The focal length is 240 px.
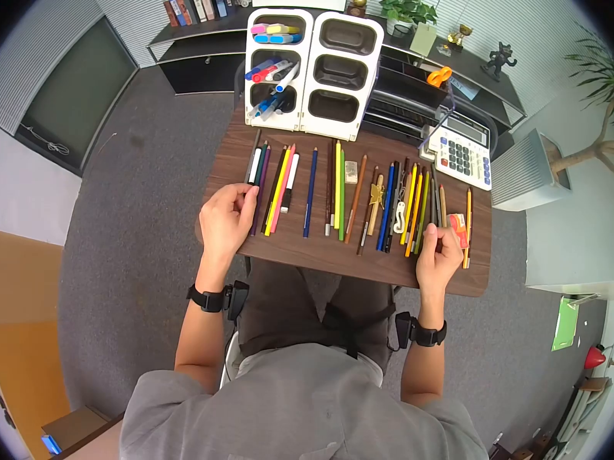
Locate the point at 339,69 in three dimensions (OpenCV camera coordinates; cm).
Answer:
(6.4, -31.8, 38.3)

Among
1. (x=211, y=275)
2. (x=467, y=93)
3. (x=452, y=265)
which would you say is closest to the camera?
(x=452, y=265)

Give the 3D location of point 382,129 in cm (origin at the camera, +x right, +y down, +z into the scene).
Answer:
(15.3, -20.5, 43.0)

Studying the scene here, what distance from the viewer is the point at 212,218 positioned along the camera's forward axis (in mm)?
319

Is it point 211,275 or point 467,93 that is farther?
point 467,93

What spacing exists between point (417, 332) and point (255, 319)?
0.360 m

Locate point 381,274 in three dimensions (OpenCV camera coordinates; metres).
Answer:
(0.124, 0.073, 0.374)

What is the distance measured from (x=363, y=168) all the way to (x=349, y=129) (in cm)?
7.7

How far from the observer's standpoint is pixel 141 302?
3.292 feet

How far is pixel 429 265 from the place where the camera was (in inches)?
12.67

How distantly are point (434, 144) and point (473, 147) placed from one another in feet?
0.385

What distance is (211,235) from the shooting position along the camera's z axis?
32.9cm

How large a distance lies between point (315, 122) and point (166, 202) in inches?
42.53

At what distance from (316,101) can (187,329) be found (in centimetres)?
48.8

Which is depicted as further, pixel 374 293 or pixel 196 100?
pixel 196 100

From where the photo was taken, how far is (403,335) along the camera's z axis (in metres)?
0.373

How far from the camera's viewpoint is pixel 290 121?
397mm

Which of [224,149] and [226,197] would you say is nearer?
[226,197]

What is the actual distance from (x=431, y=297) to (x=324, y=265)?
0.610 feet

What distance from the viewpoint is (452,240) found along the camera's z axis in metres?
0.308

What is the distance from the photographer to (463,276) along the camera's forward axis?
383mm

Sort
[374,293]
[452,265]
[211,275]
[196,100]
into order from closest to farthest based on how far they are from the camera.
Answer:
[452,265]
[211,275]
[374,293]
[196,100]

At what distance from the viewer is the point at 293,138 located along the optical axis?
416 mm
